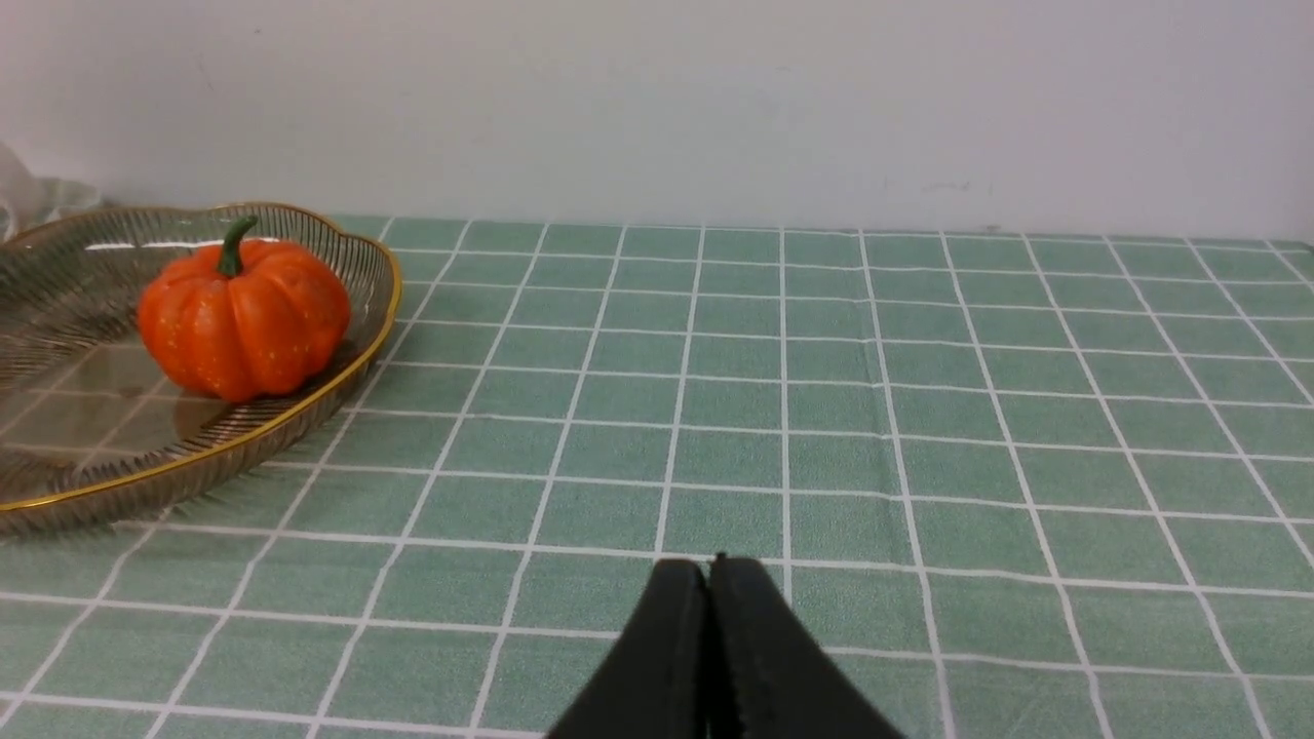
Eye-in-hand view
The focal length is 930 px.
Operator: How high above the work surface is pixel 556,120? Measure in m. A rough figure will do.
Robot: 0.06 meters
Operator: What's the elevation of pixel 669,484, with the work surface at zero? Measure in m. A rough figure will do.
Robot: 0.00 meters
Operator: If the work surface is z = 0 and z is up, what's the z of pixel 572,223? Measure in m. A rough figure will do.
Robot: 0.00 meters
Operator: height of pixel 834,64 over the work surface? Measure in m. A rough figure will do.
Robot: 0.10 meters
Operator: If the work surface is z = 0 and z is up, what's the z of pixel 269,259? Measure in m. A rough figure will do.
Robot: 0.06 meters
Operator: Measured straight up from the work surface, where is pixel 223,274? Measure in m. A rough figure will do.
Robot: 0.06 meters
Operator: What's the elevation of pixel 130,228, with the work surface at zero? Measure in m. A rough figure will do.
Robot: 0.03 meters
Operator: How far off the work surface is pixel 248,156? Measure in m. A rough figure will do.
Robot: 0.03 meters
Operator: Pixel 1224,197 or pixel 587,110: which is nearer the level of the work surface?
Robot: pixel 1224,197
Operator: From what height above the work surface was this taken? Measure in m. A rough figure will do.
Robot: 0.25 meters
